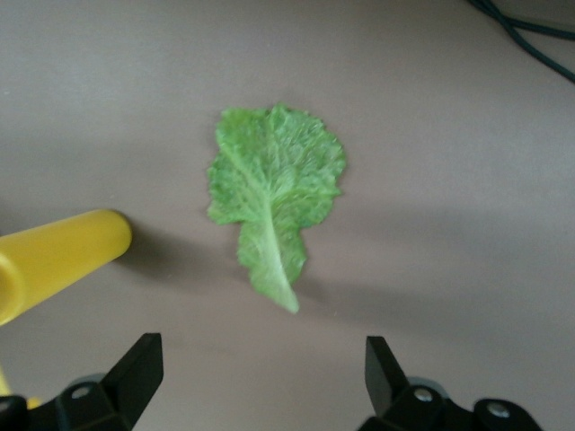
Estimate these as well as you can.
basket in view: Nope
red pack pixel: Not found
